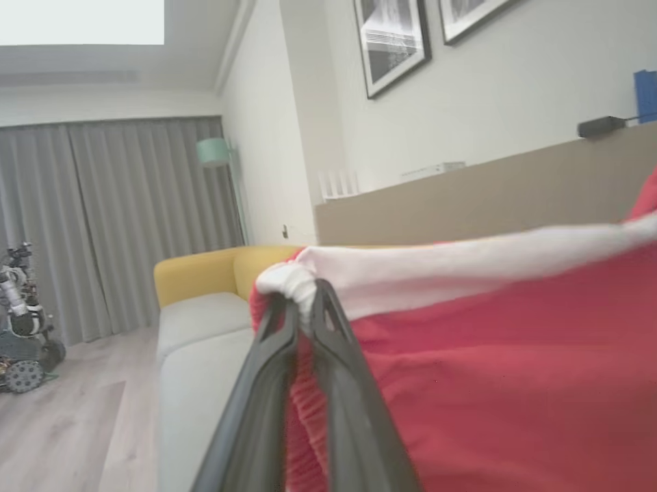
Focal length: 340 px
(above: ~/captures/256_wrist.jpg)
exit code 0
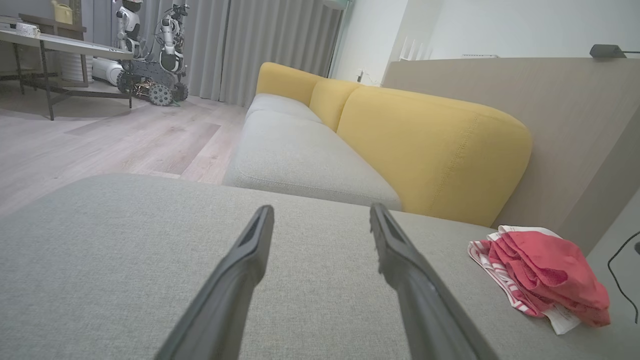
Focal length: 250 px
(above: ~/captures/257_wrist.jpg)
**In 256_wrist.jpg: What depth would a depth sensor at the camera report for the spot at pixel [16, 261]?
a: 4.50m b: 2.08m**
b

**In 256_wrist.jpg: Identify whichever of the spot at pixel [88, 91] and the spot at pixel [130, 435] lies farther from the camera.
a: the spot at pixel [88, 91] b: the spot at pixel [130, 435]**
a

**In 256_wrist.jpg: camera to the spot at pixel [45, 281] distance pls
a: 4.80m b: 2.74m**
b

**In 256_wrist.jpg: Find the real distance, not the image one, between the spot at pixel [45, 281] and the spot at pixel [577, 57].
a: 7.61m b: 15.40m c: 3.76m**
c

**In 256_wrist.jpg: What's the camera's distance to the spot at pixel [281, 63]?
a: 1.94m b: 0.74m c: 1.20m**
a

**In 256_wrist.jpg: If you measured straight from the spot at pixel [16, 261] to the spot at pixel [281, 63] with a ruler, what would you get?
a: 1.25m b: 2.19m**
b

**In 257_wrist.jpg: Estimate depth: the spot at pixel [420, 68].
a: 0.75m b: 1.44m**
b

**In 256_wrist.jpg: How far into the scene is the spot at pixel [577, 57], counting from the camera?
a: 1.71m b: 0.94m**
b

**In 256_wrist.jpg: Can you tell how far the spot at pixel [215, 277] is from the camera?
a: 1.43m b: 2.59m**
b

